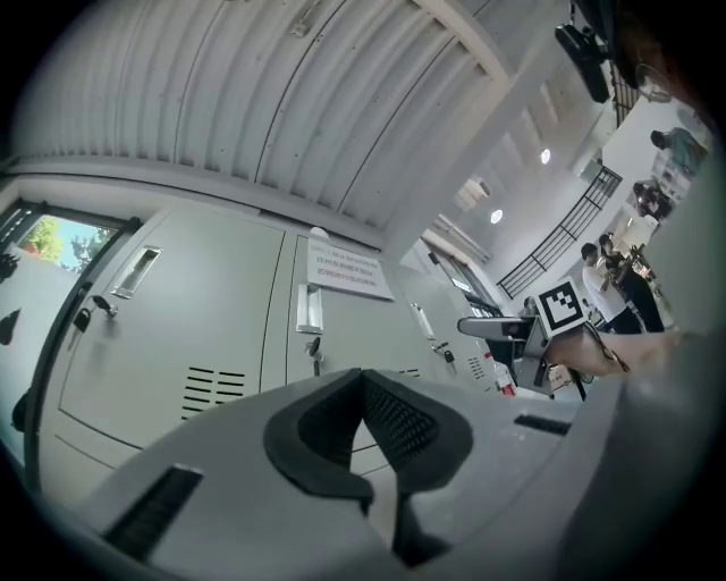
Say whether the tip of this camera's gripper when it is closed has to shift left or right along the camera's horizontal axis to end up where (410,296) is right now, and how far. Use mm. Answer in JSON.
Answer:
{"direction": "right", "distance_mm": 133}

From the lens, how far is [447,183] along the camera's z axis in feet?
3.789

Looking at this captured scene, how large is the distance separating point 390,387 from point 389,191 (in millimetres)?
1620

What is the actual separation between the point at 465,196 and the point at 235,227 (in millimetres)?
5056

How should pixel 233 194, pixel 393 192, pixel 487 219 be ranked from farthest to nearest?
pixel 487 219, pixel 393 192, pixel 233 194

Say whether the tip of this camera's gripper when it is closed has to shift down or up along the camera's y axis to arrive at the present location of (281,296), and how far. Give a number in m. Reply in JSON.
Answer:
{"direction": "up", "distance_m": 0.038}

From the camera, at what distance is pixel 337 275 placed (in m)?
0.374

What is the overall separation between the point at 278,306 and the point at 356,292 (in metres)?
0.167

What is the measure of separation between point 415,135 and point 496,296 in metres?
5.218

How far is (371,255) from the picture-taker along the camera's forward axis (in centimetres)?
51.5

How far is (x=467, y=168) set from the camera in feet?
3.496

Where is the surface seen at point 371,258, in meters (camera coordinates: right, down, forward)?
(0.033, -0.088, 0.503)

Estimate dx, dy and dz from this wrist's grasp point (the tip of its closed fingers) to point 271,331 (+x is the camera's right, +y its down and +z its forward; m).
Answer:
(-0.134, 0.010, 0.115)

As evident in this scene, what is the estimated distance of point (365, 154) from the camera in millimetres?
1135

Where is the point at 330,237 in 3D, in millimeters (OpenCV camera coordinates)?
(-247, -415, 1382)

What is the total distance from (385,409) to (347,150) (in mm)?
1494

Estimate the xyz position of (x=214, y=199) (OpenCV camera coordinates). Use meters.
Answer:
(-1.025, -0.626, 0.916)

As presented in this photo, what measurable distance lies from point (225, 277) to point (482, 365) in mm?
693

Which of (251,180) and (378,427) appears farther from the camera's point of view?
(251,180)

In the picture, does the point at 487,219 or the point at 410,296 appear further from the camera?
the point at 487,219

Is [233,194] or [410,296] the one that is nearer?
[410,296]

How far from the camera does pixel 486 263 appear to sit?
5266 mm

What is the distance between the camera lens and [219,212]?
306mm

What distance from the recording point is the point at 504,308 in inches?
165.06

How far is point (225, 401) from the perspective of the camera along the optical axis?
0.140 meters

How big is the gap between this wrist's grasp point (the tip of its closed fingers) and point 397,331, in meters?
0.261

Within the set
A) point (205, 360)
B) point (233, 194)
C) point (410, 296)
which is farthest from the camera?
point (233, 194)
